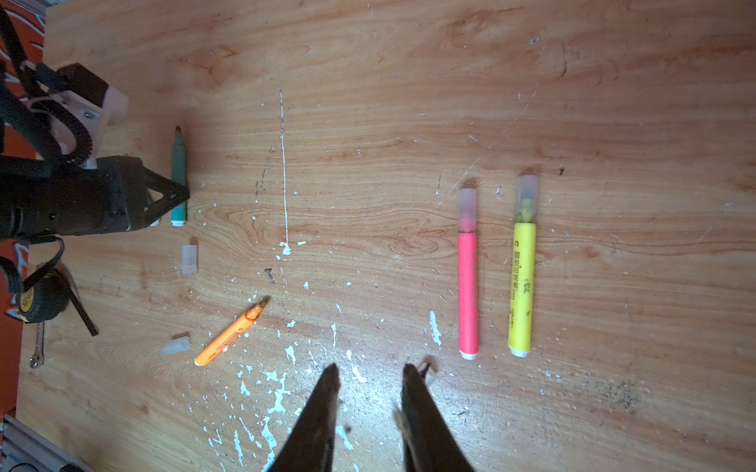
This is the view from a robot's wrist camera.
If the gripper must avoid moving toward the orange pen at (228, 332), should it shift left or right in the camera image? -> right
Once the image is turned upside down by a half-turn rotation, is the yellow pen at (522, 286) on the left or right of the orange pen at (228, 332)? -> left
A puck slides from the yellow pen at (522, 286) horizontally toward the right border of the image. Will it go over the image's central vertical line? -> no
